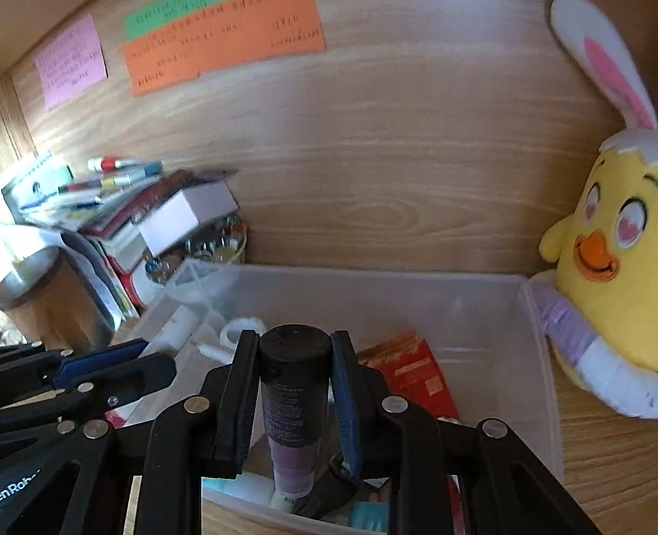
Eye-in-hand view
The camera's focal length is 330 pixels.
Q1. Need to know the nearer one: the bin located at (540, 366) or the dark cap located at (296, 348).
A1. The dark cap is closest.

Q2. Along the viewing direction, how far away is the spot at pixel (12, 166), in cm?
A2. Around 30.5 centimeters.

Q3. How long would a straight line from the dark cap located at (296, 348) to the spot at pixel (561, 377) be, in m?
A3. roughly 0.223 meters

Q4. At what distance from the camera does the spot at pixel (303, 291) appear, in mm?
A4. Around 237 millimeters.

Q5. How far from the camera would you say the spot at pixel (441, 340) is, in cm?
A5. I'd estimate 23.9 centimeters.

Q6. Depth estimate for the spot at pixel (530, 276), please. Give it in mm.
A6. Maybe 291 millimeters.

